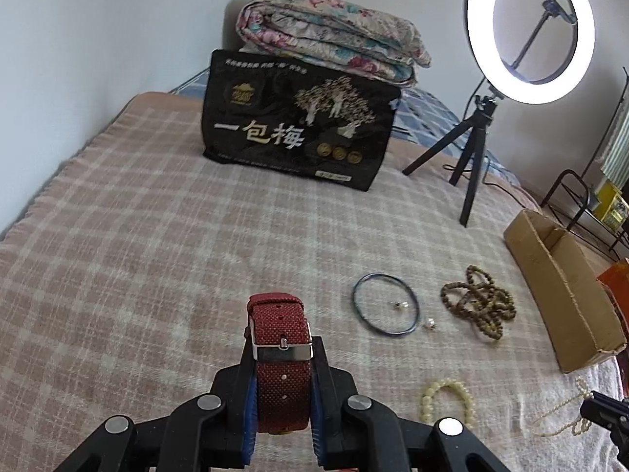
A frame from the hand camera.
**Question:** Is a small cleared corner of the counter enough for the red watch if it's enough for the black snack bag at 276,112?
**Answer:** yes

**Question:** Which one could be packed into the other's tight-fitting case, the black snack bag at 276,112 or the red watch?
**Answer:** the red watch

